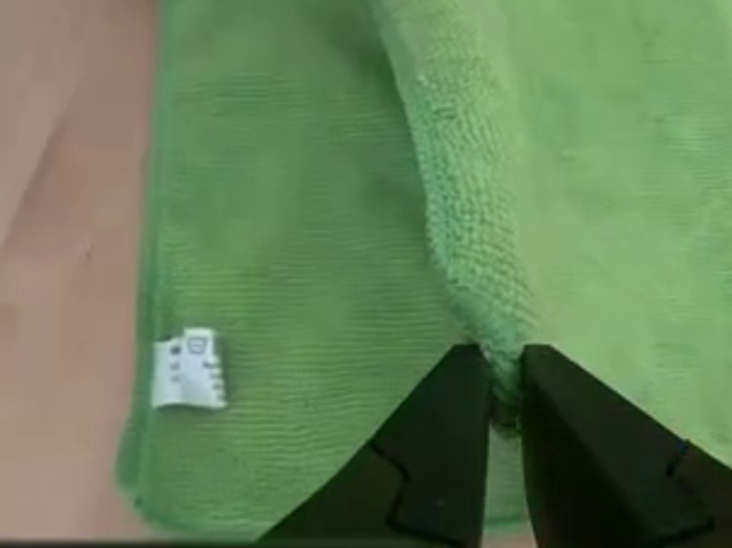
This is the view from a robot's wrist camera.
In this shot, the vertical image direction of the bright green microfiber towel located at x=364, y=219 with respect to the small white care label is up.
Which way the small white care label moves to reach the bright green microfiber towel located at x=364, y=219, left or right in the image: right.
